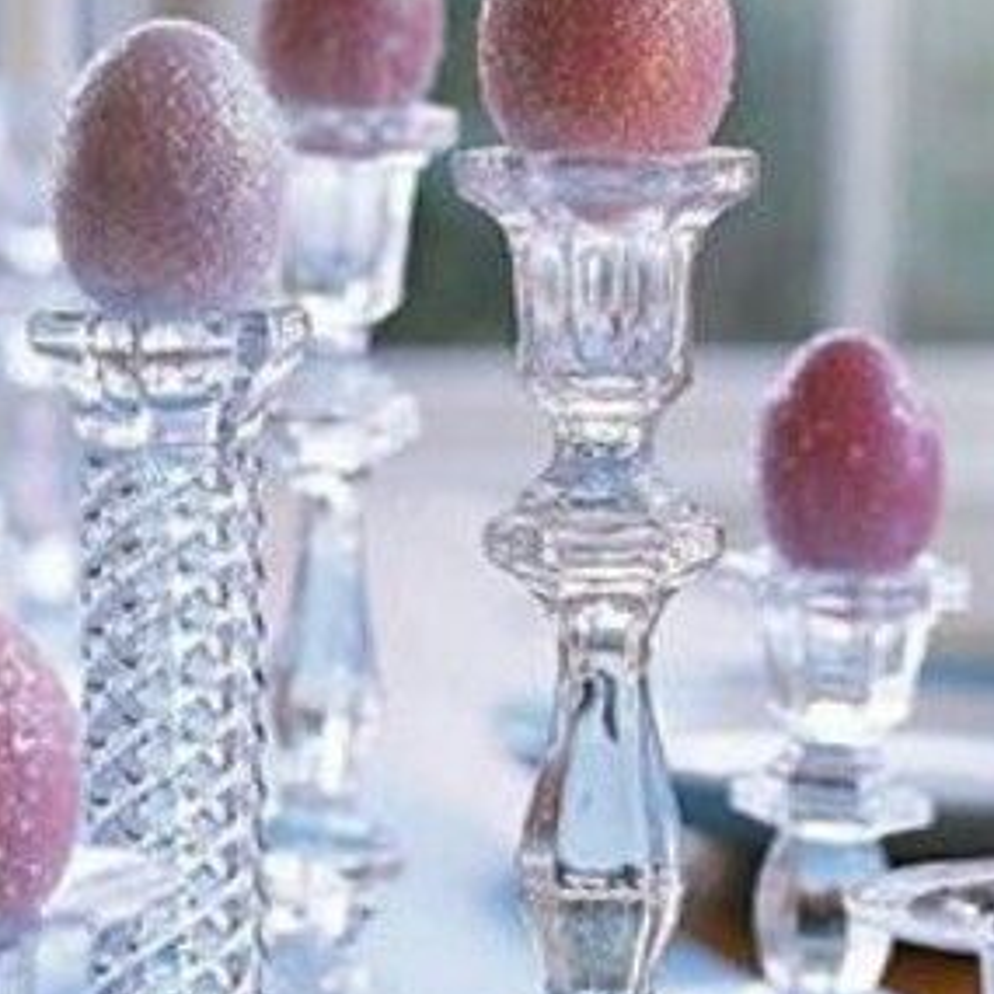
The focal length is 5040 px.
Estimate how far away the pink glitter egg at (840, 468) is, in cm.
122.6
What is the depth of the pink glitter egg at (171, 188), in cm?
105.6
